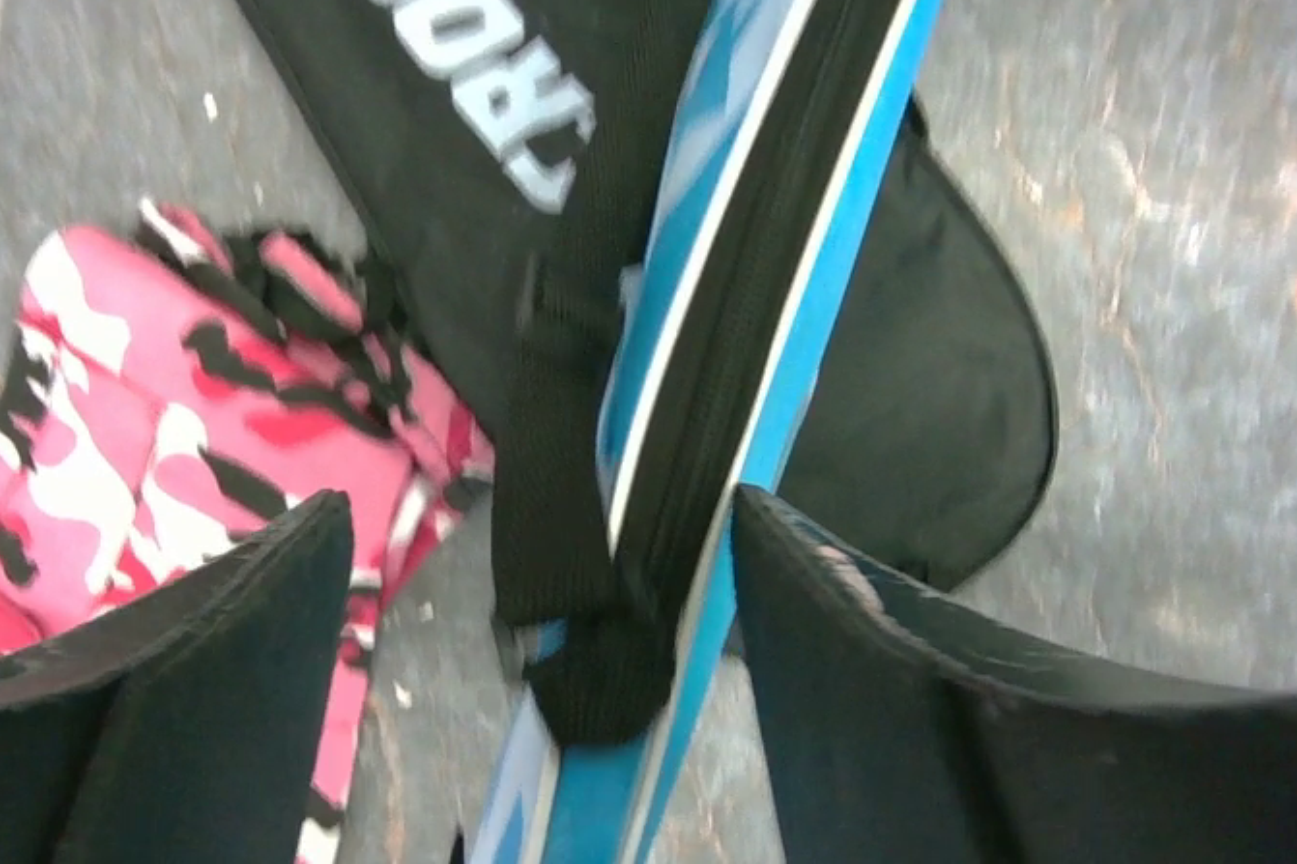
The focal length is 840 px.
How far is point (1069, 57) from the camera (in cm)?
34.2
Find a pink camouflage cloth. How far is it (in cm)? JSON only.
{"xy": [221, 389], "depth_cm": 39.0}
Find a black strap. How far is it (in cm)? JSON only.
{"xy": [602, 681], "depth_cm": 15.0}
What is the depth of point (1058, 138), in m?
0.344
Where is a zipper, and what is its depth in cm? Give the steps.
Location: (710, 389)
Endpoints: (709, 255), (789, 284)
Apparent size = sqrt((789 - 709)**2 + (284 - 255)**2) = 85 px
Actual size ~ 1.5 cm
Distance = focal length * actual size / apparent size = 840 * 1.5 / 85 = 14.8 cm
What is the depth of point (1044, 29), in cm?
34.3
